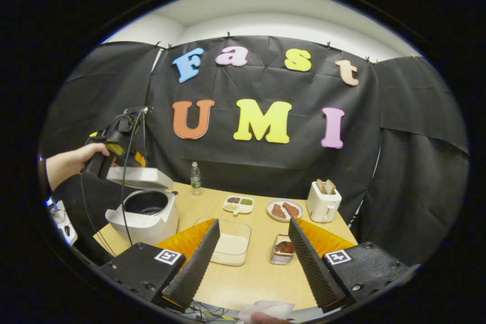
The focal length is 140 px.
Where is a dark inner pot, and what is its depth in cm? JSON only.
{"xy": [146, 202], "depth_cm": 50.6}
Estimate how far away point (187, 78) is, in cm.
78.6
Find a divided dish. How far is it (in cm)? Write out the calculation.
Pixel: (238, 204)
Endpoints: (224, 202), (253, 207)
Apparent size = √((253 - 224)² + (207 - 202)²) = 29 px
Actual size ≈ 16.3 cm
Distance = focal length · actual size / apparent size = 140 · 16.3 / 29 = 78.7 cm
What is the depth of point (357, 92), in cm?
71.1
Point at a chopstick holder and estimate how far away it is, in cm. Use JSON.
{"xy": [285, 249], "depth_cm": 37.5}
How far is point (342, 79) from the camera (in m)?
0.715
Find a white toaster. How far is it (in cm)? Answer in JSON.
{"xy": [323, 202], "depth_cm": 59.4}
